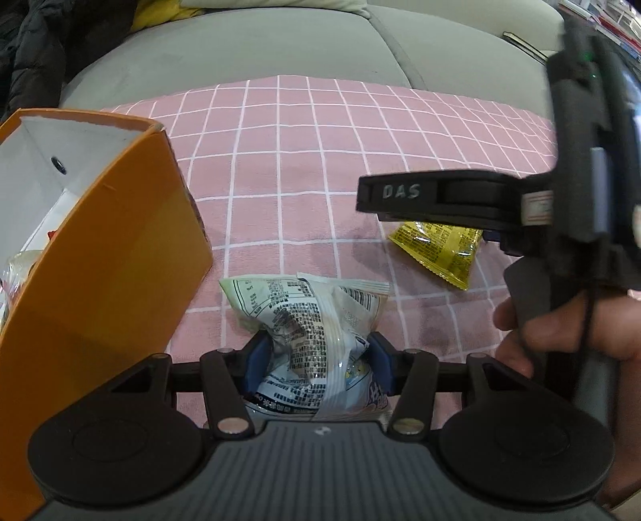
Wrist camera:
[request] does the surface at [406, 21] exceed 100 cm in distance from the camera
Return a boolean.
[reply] false
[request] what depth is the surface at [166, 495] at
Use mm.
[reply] 36 mm, roughly.
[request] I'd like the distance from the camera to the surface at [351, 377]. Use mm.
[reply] Approximately 128 mm.
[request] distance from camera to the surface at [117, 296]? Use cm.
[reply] About 11.2 cm.
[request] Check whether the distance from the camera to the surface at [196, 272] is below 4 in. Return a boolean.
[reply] false
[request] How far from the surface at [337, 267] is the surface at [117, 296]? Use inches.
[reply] Straight line: 5.6 in.
